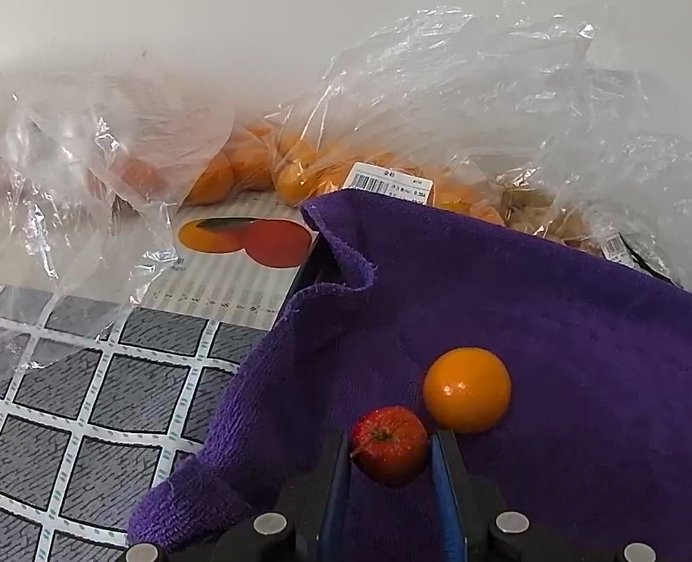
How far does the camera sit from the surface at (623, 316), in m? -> ~0.232 metres
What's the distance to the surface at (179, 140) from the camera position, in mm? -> ~244 millimetres
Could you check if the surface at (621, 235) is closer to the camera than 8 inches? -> No
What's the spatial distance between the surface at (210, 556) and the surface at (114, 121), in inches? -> ~9.9 inches
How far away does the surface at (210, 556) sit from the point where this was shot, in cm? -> ~6.3 centimetres
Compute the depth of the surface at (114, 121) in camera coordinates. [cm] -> ~22.3 centimetres
